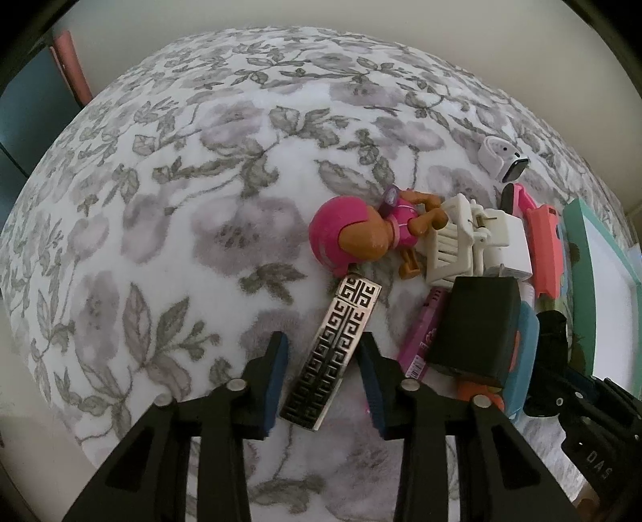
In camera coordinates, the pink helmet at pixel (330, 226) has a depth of 11 centimeters.
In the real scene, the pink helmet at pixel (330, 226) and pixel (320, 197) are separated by 5 centimeters, point to point.
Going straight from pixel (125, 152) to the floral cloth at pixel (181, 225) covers 14 centimeters.
